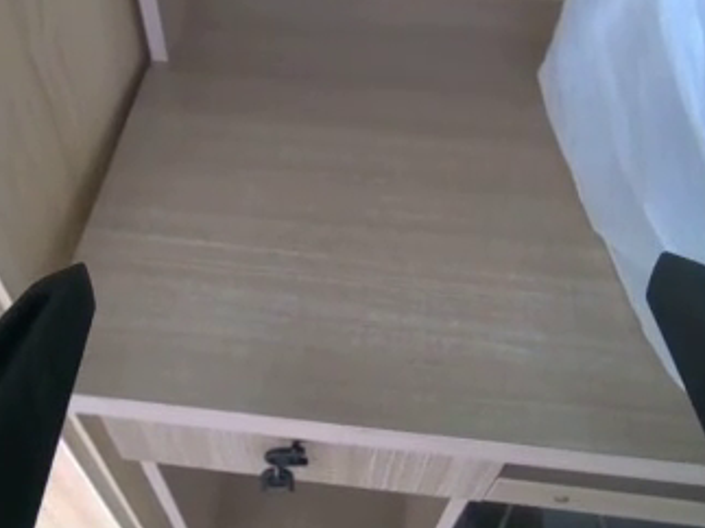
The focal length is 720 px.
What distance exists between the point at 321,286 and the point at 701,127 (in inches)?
9.22

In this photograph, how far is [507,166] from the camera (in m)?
0.563

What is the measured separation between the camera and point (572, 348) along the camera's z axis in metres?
0.466

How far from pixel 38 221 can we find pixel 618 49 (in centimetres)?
38.2

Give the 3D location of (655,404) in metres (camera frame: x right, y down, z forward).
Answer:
(0.183, 0.086, 0.447)

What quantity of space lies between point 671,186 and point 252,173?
0.280 meters

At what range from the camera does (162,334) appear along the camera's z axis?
445 millimetres

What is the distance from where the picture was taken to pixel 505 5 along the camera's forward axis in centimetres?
68.9

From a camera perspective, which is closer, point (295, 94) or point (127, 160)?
point (127, 160)

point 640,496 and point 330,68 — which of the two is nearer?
point 640,496

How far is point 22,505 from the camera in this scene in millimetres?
95

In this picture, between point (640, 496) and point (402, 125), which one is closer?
point (640, 496)

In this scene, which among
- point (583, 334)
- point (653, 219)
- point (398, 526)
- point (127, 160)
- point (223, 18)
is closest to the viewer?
point (653, 219)

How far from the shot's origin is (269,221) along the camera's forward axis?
509 millimetres

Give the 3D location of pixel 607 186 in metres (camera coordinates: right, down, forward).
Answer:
(0.166, -0.050, 0.491)

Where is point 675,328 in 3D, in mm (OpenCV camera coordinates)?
(53, 11, 124)

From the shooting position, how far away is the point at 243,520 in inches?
36.13

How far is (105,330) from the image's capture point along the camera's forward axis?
0.443 meters

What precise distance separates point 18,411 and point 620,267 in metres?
0.463

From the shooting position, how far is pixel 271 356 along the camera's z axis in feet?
1.448

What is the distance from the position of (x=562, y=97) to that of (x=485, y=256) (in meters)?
0.138

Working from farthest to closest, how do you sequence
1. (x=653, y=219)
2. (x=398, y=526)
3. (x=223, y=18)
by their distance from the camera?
(x=398, y=526) → (x=223, y=18) → (x=653, y=219)

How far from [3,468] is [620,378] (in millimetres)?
425
